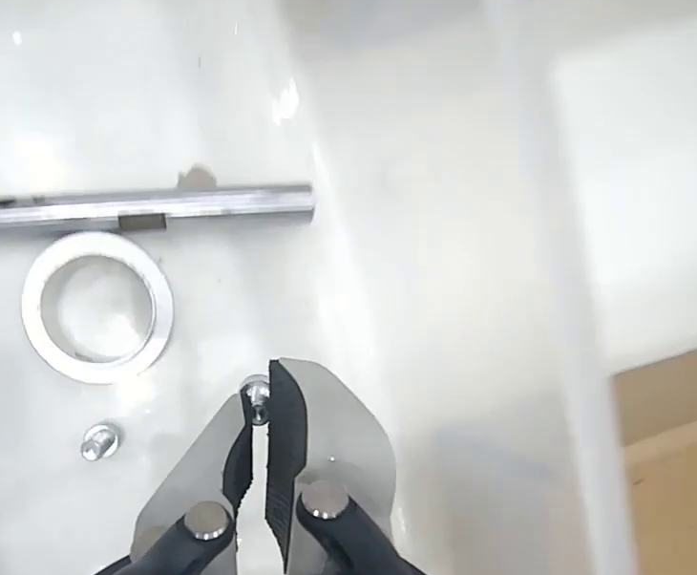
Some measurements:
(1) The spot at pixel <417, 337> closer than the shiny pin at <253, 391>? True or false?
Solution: false
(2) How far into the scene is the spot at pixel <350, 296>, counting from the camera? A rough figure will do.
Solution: From where the picture was taken, the spot at pixel <350, 296> is about 19cm away.
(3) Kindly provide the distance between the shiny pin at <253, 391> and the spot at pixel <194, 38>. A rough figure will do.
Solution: The shiny pin at <253, 391> and the spot at pixel <194, 38> are 14cm apart.
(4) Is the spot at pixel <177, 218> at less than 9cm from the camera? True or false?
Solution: false
